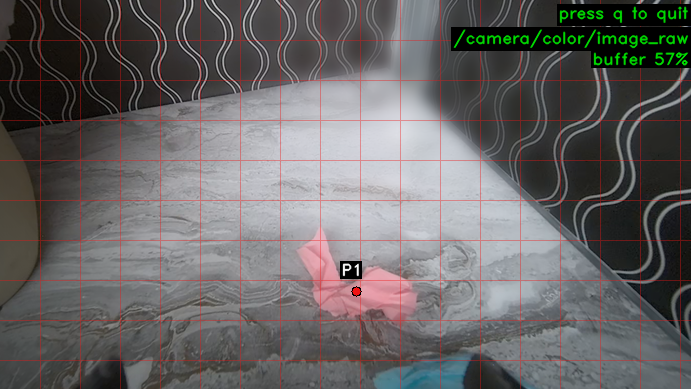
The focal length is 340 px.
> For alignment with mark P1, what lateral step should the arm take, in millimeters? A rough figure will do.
Best guess: 36 mm to the right.
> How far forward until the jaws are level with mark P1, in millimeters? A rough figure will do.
90 mm forward.
